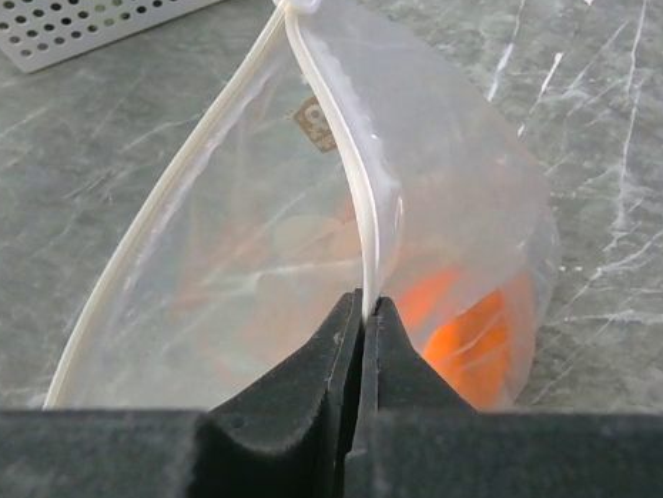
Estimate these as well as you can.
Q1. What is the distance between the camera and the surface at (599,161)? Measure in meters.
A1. about 0.429 m

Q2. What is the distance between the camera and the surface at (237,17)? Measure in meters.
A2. about 0.562 m

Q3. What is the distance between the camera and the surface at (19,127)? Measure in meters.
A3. about 0.540 m

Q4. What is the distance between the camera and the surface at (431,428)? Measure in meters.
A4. about 0.033 m

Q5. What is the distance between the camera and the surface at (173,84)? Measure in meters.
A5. about 0.534 m

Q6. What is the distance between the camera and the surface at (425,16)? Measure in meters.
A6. about 0.524 m

